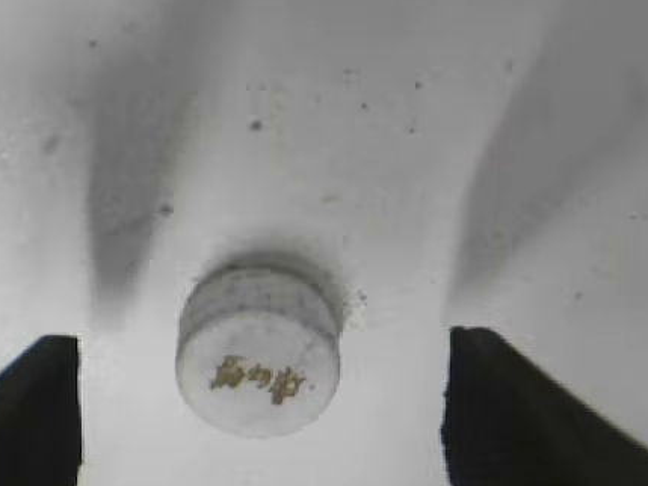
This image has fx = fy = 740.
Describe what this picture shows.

A small white, round, cap-like object with worn gold-brown markings sits on a pale, speckled surface between two dark gripper fingers.

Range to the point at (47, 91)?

11.0 cm

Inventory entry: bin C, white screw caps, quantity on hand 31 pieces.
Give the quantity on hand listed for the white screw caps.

The quantity on hand is 31 pieces.

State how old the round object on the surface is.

I can't tell its age from the photo.

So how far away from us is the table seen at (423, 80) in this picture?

11.0 cm

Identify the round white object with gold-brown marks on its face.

It looks like a small bottle cap, though I can't be certain.

